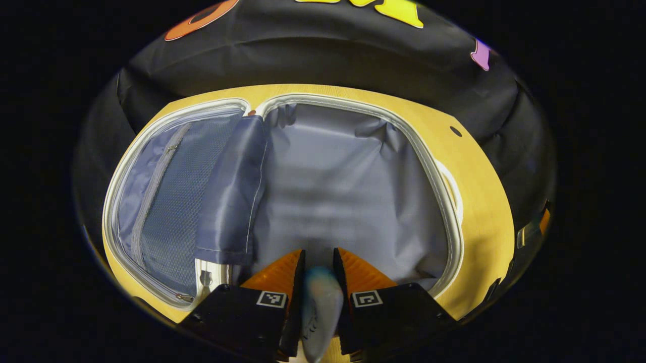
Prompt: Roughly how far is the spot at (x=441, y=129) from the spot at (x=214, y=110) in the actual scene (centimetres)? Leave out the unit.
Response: 53.0

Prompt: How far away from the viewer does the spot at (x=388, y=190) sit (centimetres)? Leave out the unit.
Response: 19.7

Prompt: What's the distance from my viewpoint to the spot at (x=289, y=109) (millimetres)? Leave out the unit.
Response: 190

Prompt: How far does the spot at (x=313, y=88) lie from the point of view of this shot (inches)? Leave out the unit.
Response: 13.2

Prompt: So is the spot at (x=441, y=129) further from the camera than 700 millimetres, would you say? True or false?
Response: False

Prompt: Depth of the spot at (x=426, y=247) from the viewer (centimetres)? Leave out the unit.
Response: 13.6

